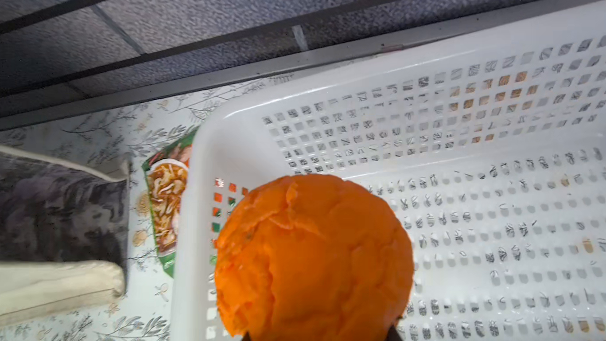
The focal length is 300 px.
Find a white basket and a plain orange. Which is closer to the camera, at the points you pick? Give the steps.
White basket: at (544, 139), depth ≈ 25.2 cm
Plain orange: at (313, 269), depth ≈ 8.1 cm
Compare the depths: 8.1 < 25.2
Closer to the camera: plain orange
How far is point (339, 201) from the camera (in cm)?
9.5
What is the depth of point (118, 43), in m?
0.370
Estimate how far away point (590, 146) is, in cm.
24.2
